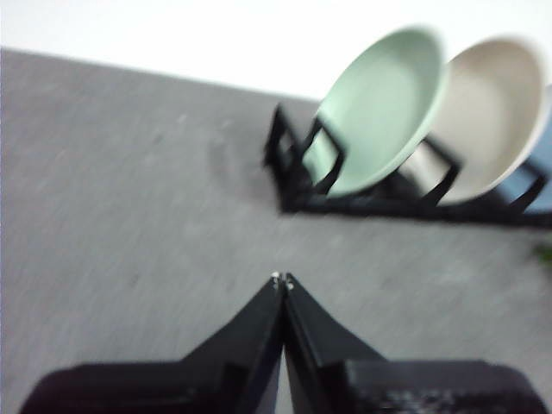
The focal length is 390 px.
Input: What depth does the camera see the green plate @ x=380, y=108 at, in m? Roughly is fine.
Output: 0.46 m.
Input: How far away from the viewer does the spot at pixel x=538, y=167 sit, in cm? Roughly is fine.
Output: 51 cm.
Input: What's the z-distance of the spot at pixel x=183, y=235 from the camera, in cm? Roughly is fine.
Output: 36 cm.
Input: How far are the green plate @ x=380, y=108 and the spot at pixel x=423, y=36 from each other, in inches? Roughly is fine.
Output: 3 in.
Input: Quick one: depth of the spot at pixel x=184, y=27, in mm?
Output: 690 mm.
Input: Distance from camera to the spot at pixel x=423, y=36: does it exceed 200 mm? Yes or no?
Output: Yes.
